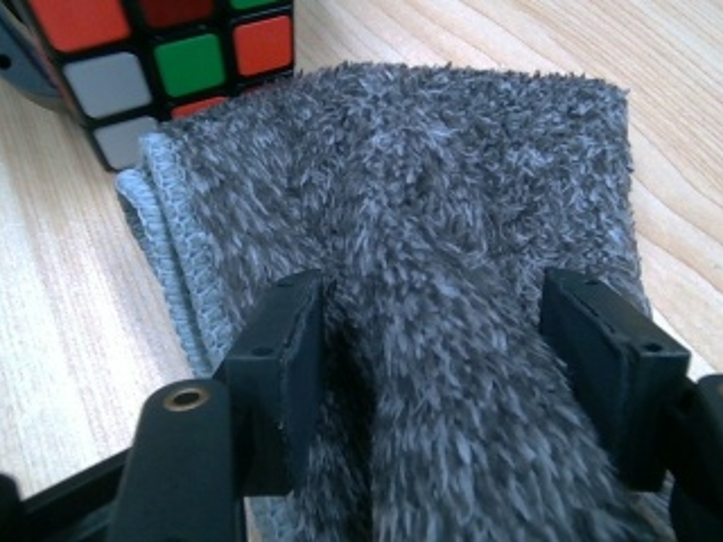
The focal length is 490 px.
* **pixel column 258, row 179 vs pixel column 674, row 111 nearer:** Pixel column 258, row 179
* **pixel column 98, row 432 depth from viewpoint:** 11.0 centimeters
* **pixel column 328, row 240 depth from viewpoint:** 10.0 centimeters
